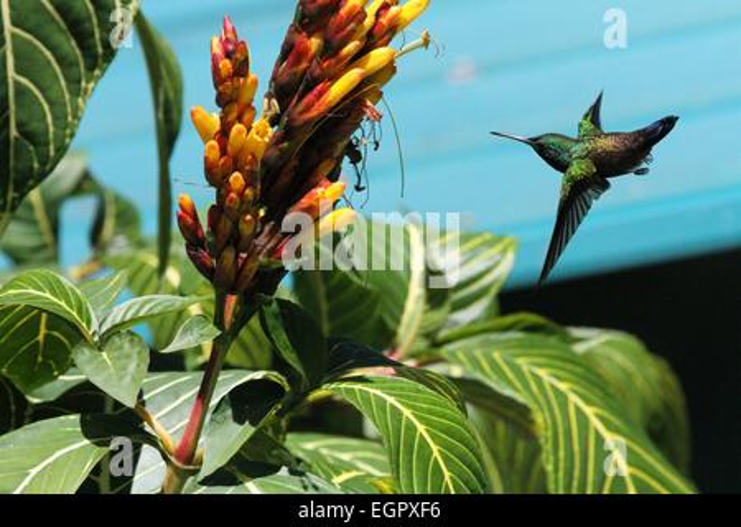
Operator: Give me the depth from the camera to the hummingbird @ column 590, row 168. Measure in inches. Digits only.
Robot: 34.8
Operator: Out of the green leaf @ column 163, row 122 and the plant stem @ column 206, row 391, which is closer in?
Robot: plant stem
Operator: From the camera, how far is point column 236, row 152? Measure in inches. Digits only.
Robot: 33.2
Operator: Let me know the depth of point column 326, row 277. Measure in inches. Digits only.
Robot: 46.9
